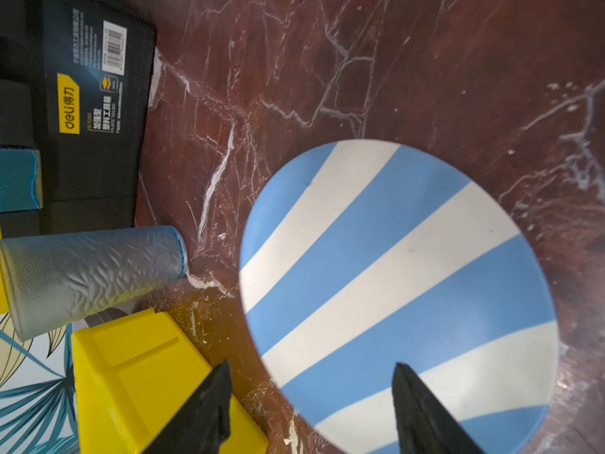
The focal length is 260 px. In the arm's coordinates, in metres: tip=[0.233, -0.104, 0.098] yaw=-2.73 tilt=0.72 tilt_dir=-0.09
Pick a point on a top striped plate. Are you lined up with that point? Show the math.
Top striped plate: at (392, 268)
Spot straight below the gripper: (390, 298)
Offset right in the image ≈ 0.000 m
Offset up in the image ≈ 0.017 m
Image right, in the arm's axes = (cos(yaw), sin(yaw)) = (cos(-2.73), sin(-2.73)) = (-0.916, -0.400)
Image up, in the arm's axes = (-sin(yaw), cos(yaw)) = (0.400, -0.916)
Move = offset right · image right + offset up · image up = 0.000 · (-0.916, -0.400) + 0.017 · (0.400, -0.916) = (0.007, -0.016) m
Goal = tip + move = (0.233, -0.104) + (0.007, -0.016) = (0.240, -0.120) m
Length of the move = √(0.007² + (-0.016)²) = 0.017 m
Lined up (within 0.02 m)? 0.017 < 0.02, so yes
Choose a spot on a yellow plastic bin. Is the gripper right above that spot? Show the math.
Yellow plastic bin: at (142, 368)
Spot straight below the gripper: (390, 298)
Offset right in the image ≈ -0.243 m
Offset up in the image ≈ -0.116 m
Image right, in the arm's axes = (cos(yaw), sin(yaw)) = (cos(-2.73), sin(-2.73)) = (-0.916, -0.400)
Image up, in the arm's axes = (-sin(yaw), cos(yaw)) = (0.400, -0.916)
Move = offset right · image right + offset up · image up = -0.243 · (-0.916, -0.400) + (-0.116) · (0.400, -0.916) = (0.176, 0.203) m
Goal = tip + move = (0.233, -0.104) + (0.176, 0.203) = (0.409, 0.099) m
Length of the move = √(0.176² + 0.203²) = 0.269 m
Lined up (within 0.02 m)? 0.269 ≥ 0.02, so no
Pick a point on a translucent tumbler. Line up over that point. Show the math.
Translucent tumbler: at (67, 274)
Spot straight below the gripper: (390, 298)
Offset right in the image ≈ -0.240 m
Offset up in the image ≈ -0.007 m (as if seen from straight overhead; perspective puts the point's pixel above the landing spot)
Image right, in the arm's axes = (cos(yaw), sin(yaw)) = (cos(-2.73), sin(-2.73)) = (-0.916, -0.400)
Image up, in the arm's axes = (-sin(yaw), cos(yaw)) = (0.400, -0.916)
Move = offset right · image right + offset up · image up = -0.240 · (-0.916, -0.400) + (-0.007) · (0.400, -0.916) = (0.217, 0.102) m
Goal = tip + move = (0.233, -0.104) + (0.217, 0.102) = (0.450, -0.002) m
Length of the move = √(0.217² + 0.102²) = 0.240 m
Lined up to begin with (within 0.02 m)? 0.240 ≥ 0.02, so no
